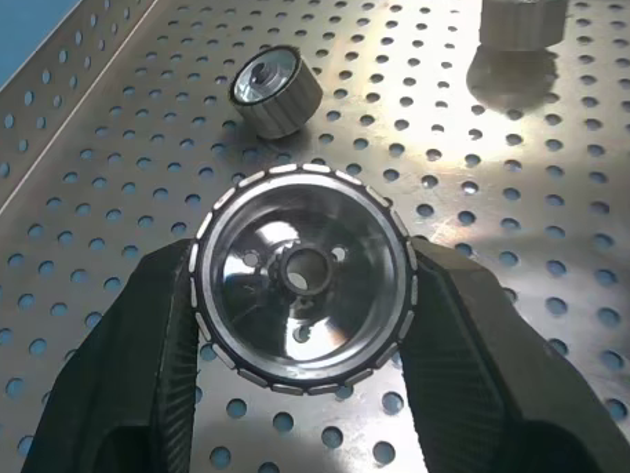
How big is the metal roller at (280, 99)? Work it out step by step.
Real span ≈ 3.7 cm
Edge pixels: (252, 57), (299, 127)
Span in the image = √((299 − 252)² + (127 − 57)²) = 84 px
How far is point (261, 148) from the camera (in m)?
0.234
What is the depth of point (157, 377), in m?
0.067
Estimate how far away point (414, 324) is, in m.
0.096
